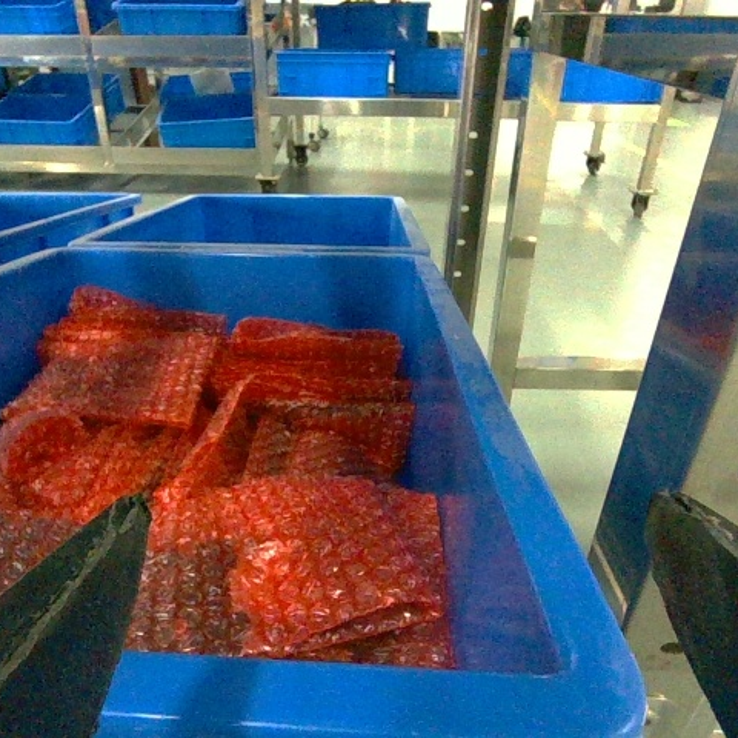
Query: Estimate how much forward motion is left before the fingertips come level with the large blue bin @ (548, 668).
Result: 12 mm
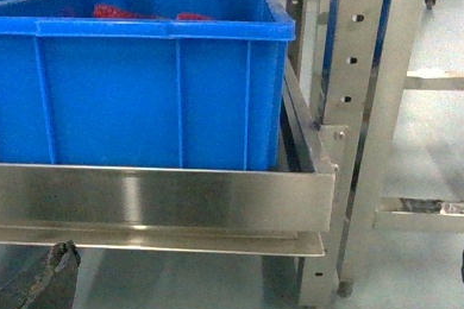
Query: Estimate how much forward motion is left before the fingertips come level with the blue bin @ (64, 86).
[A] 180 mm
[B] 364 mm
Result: B
